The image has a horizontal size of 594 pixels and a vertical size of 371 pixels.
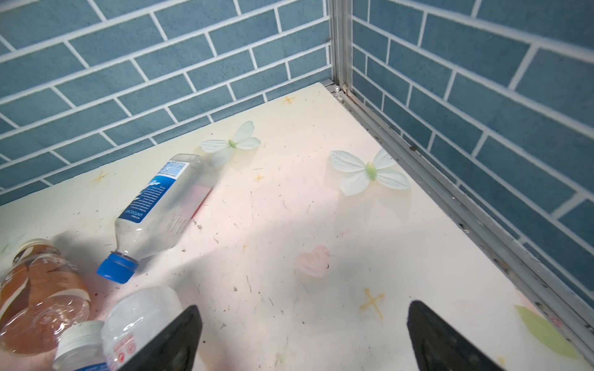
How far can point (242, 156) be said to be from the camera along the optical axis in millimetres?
352

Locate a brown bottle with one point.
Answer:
(39, 289)

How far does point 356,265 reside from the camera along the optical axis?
0.718 feet

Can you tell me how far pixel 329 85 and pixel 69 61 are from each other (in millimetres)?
445

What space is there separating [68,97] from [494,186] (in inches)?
25.30

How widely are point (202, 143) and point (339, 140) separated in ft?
0.833

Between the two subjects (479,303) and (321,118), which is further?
(321,118)

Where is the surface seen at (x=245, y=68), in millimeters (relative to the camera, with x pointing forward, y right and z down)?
(412, -111, -233)

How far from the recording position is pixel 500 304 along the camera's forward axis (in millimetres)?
180

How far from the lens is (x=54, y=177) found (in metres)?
0.420

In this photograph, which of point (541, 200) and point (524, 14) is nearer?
point (524, 14)

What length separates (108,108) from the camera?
1.233ft

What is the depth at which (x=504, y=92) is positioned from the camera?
0.210m

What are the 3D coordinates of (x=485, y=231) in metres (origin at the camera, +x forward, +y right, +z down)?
(0.239, 0.210, 0.039)

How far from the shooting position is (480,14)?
0.671ft

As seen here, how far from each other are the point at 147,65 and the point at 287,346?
44.8 cm

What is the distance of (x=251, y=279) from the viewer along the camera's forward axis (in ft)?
0.750

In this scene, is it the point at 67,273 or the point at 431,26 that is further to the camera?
the point at 431,26
